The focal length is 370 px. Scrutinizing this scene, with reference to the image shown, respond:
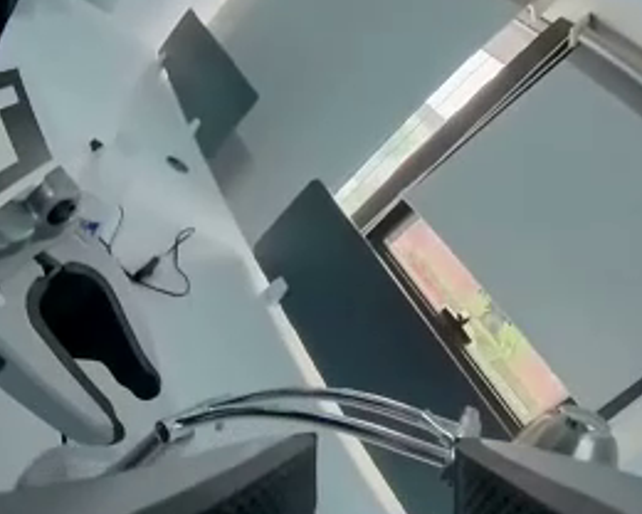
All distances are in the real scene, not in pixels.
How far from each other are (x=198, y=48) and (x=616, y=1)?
1270 mm

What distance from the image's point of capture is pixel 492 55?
2.812ft

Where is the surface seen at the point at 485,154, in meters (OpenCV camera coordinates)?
(0.397, -0.257, 0.839)

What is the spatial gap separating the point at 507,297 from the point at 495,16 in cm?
74.1

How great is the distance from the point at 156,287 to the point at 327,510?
1.453 ft

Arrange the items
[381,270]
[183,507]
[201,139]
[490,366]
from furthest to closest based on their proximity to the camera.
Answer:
[201,139] > [490,366] > [381,270] > [183,507]

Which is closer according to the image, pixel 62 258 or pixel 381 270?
pixel 62 258

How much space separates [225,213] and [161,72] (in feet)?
2.683

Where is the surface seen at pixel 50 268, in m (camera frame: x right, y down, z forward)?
(-0.158, 0.006, 0.200)

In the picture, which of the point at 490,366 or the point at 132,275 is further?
the point at 490,366

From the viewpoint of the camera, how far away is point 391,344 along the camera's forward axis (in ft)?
2.063

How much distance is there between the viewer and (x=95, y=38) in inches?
44.66

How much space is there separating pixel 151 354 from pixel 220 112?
0.976m

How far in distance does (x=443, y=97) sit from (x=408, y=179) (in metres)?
0.241

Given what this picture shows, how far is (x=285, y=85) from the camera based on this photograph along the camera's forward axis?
121.0cm

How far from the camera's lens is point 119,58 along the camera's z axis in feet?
3.834

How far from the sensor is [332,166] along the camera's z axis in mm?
1049

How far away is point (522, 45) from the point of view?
822mm

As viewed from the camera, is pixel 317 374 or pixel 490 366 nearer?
pixel 317 374

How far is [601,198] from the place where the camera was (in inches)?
26.36

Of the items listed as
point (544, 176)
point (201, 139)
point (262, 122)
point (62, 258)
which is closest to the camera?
point (62, 258)

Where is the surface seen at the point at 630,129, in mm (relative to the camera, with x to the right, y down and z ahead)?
(684, -296, 637)

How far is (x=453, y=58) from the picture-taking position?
0.873 metres
